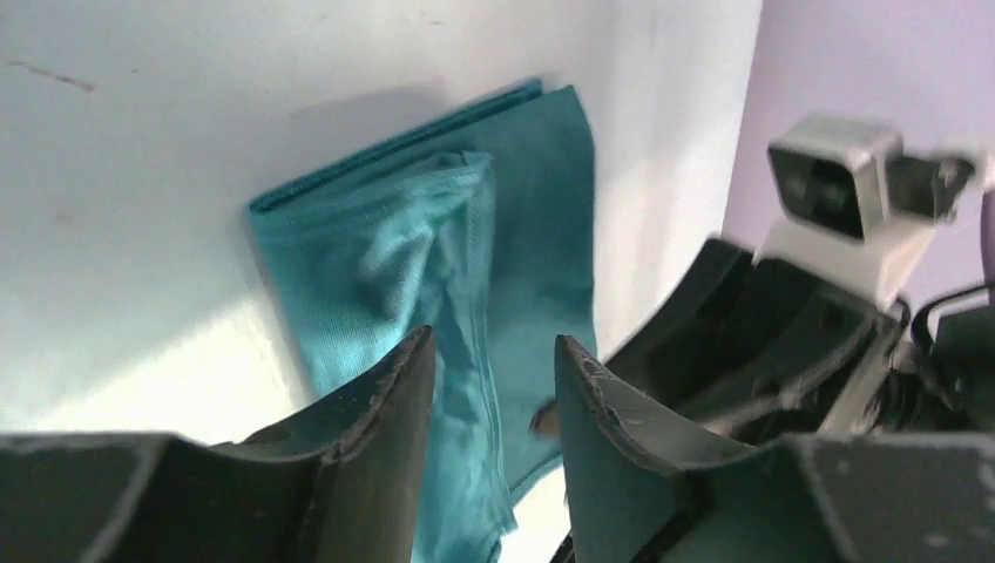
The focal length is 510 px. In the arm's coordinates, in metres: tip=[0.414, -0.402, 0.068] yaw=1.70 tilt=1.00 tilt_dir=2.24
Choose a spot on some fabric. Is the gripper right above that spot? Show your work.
Fabric: at (430, 233)
Spot straight below the gripper: (412, 311)
Offset right in the image ~ 0.011 m
Offset up in the image ~ 0.025 m
Image right, in the arm's axes = (cos(yaw), sin(yaw)) = (cos(1.70), sin(1.70)) = (-0.129, 0.992)
Image up, in the arm's axes = (-sin(yaw), cos(yaw)) = (-0.992, -0.129)
Move = offset right * image right + offset up * image up = 0.011 * (-0.129, 0.992) + 0.025 * (-0.992, -0.129) = (-0.026, 0.008) m
New position = tip + move = (0.414, -0.402) + (-0.026, 0.008) = (0.388, -0.394) m
Length of the move = sqrt((-0.026)**2 + 0.008**2) = 0.027 m
Lined up (within 0.02 m)? 0.027 >= 0.02, so no
